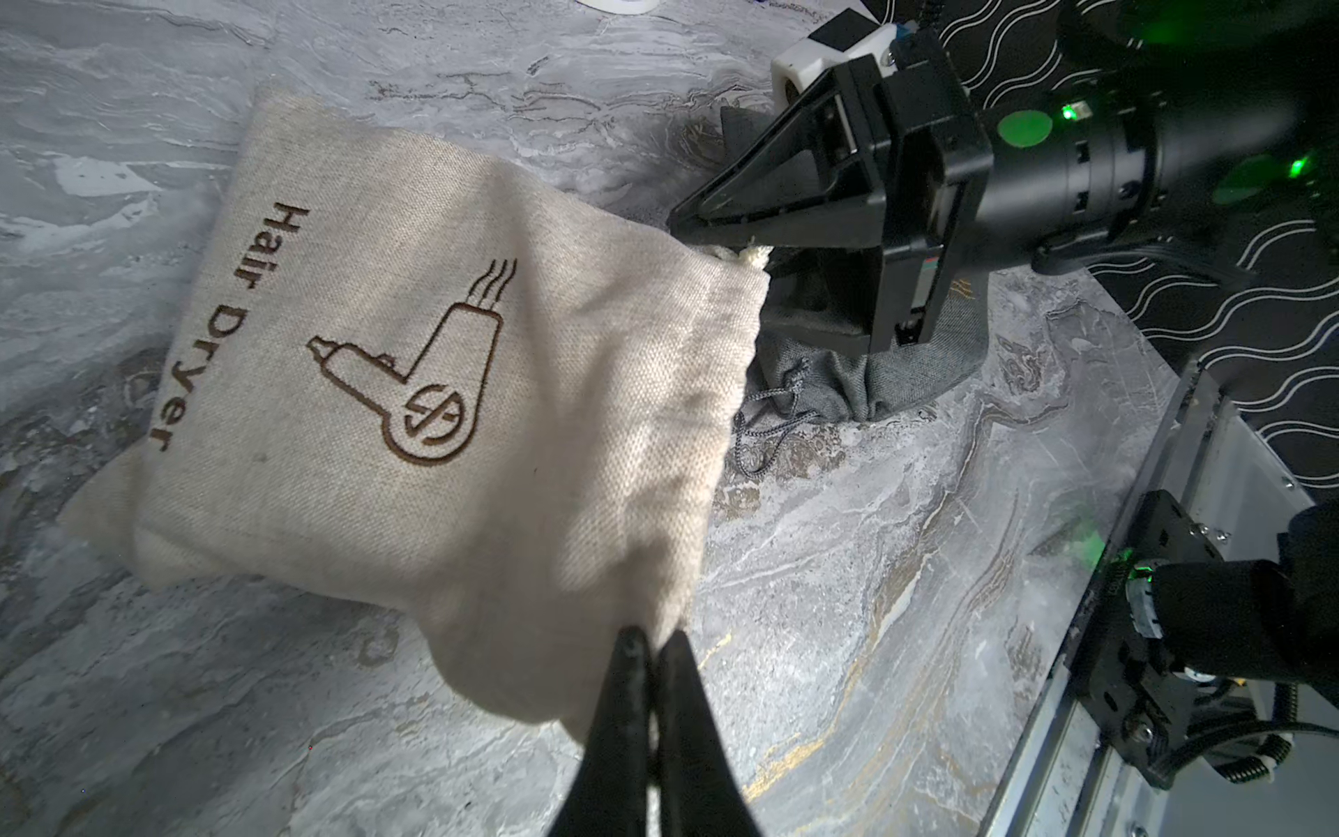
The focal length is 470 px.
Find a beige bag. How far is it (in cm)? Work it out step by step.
Position in the image: (453, 385)
Endpoints: (360, 600), (519, 169)
Size in pixels = sqrt((519 - 360)^2 + (600 - 169)^2) = 459 px
Real size ≈ 17.0 cm
Depth = focal length * real size / size in pixels = 470 * 17.0 / 459 = 17.4 cm
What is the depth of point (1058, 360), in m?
0.402
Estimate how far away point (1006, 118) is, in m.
0.166
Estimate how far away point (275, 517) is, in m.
0.159
